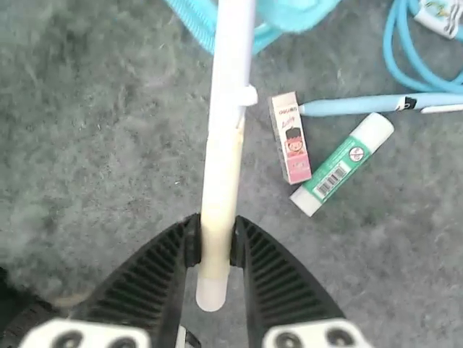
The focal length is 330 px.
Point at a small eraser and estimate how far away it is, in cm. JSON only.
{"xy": [285, 115], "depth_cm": 21.3}
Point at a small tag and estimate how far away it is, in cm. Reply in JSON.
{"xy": [439, 14], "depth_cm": 22.4}
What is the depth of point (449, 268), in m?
0.260
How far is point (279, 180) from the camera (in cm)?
23.3
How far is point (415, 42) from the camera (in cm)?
23.4
